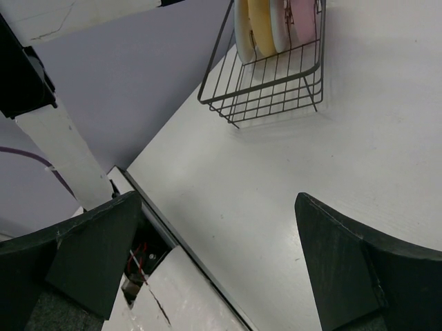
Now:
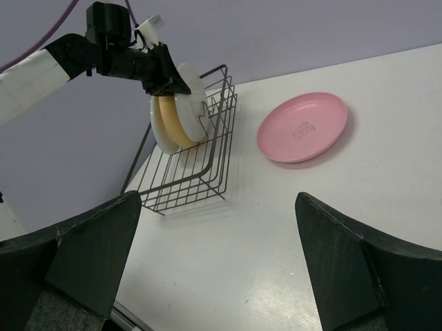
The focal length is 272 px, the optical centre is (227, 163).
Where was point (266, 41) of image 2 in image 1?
out of view
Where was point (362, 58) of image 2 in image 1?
out of view
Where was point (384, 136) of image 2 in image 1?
out of view
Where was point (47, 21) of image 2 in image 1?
out of view
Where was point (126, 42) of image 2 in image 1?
out of view
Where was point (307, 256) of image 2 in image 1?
on the gripper
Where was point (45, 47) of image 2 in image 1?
moved
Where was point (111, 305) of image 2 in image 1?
on the gripper
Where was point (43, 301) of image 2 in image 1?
on the gripper
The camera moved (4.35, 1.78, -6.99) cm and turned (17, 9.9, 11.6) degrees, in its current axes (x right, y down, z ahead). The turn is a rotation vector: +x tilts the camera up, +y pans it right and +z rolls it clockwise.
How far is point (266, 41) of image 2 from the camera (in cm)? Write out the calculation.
In image 1: out of view, so can't triangulate
Depth: about 72.0 cm
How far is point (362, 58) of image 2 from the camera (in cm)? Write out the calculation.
In image 1: out of view, so can't triangulate
Depth: about 63.6 cm
